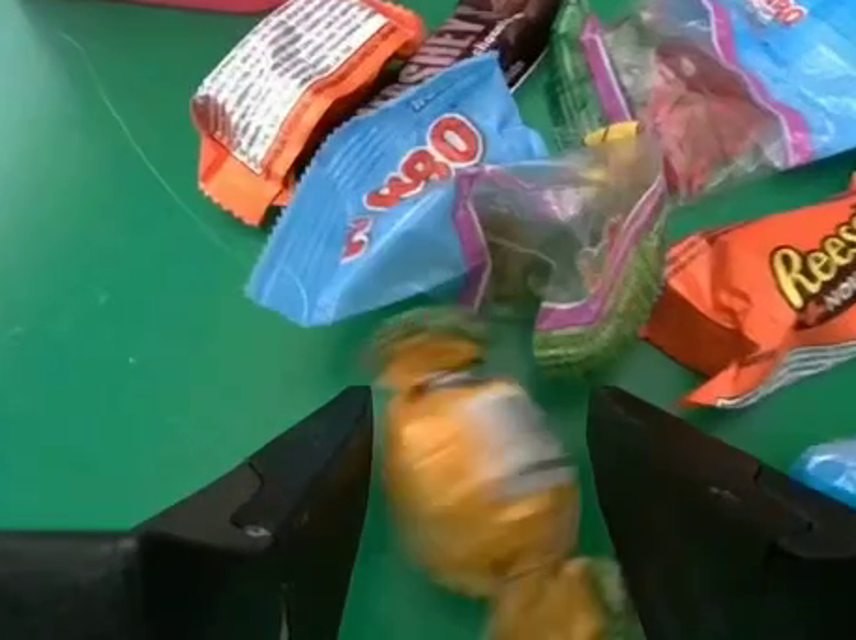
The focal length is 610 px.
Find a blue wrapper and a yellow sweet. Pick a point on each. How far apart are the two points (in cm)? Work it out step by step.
Blue wrapper: pixel (396, 199), depth ≈ 11.4 cm
Yellow sweet: pixel (478, 472), depth ≈ 9.7 cm
Difference in the image plane ≈ 4.9 cm
Depth difference = 11.4 - 9.7 = 1.7 cm
Straight-line distance = √(difference in the image plane² + depth difference²) = √(4.9² + 1.7²) = 5.2 cm
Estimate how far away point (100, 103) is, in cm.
17.3
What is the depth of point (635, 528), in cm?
8.4
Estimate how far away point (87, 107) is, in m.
0.173
